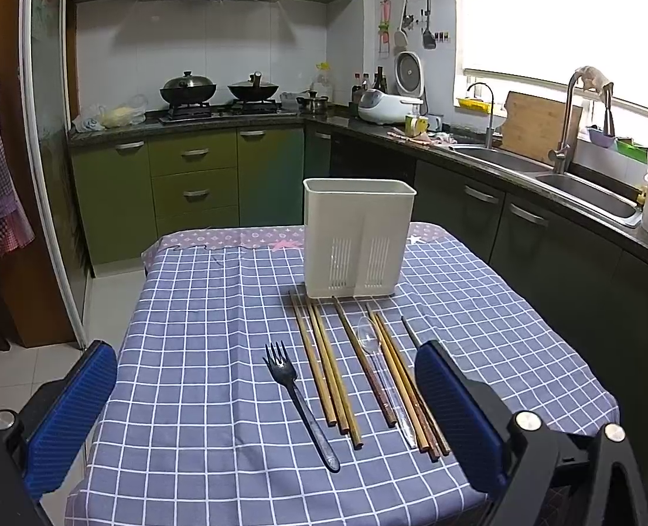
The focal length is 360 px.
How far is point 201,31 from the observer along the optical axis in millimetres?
1850

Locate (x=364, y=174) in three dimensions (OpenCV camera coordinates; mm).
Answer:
(185, -389, 1574)

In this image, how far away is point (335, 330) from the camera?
0.45 metres

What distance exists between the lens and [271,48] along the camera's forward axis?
213.4 cm

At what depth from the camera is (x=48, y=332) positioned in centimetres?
119.2

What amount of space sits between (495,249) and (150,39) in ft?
7.11

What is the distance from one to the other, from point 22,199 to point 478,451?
140.3 centimetres

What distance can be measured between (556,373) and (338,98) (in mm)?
2346

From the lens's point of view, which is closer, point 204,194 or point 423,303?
point 423,303

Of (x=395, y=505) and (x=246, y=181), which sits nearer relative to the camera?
(x=395, y=505)

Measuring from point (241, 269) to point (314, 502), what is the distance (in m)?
0.39

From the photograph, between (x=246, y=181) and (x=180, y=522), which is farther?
(x=246, y=181)

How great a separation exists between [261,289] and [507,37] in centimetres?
165.2

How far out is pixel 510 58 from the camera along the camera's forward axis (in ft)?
4.38

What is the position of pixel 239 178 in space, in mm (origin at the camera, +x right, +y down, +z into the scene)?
(-452, -459, 1890)

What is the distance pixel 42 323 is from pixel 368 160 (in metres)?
1.58

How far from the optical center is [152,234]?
178.7 centimetres

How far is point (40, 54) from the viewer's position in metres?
0.91

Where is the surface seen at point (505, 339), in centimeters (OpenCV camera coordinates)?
(25.7, 10.7, 45.1)

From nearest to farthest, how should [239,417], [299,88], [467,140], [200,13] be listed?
[239,417] < [467,140] < [200,13] < [299,88]

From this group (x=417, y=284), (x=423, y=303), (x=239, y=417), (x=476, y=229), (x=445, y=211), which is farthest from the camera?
(x=445, y=211)

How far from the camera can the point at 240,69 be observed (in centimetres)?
209.8

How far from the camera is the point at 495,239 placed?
40.70 inches
